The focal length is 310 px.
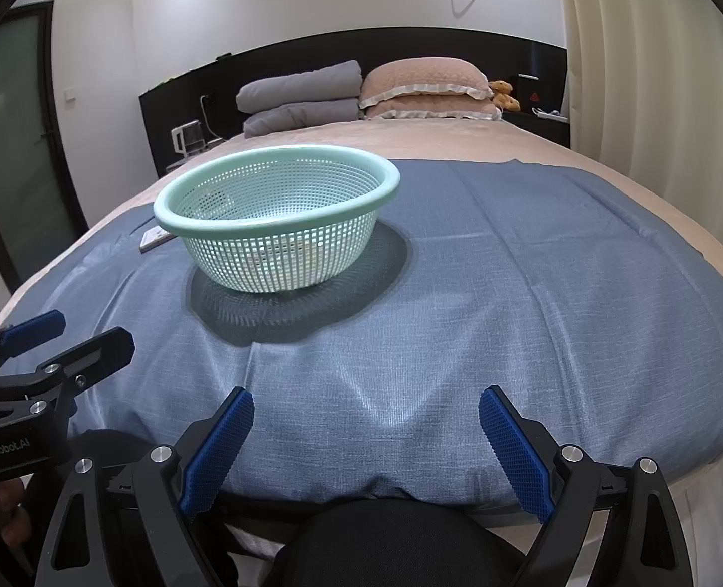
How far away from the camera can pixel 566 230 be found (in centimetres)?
28.5

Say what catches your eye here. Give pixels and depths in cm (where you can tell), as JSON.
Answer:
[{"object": "tray", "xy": [154, 237], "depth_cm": 38.3}, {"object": "dark door", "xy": [7, 149]}, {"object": "mint-green mesh basket", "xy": [278, 224]}]

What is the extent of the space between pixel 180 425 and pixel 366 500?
130mm

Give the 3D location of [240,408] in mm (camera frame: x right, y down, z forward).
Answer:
(-41, 38, 94)

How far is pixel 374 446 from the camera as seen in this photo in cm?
14.9

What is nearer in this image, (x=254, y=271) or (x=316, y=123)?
(x=254, y=271)

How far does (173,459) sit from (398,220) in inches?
11.73

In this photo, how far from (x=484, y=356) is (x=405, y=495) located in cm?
9.5

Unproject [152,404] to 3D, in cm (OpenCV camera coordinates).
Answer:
(-15.4, 7.9, 17.9)

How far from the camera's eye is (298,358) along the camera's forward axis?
7.58 inches

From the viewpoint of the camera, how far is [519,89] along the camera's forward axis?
1397 millimetres

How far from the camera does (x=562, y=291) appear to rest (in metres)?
0.212

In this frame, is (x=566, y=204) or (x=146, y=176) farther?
(x=146, y=176)

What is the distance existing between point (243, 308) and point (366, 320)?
9.8 centimetres

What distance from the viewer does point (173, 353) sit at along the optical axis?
0.206 m

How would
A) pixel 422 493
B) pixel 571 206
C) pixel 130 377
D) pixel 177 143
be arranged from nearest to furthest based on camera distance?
pixel 422 493 → pixel 130 377 → pixel 571 206 → pixel 177 143

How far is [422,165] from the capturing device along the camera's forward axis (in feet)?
1.594

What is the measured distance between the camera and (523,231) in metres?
0.287
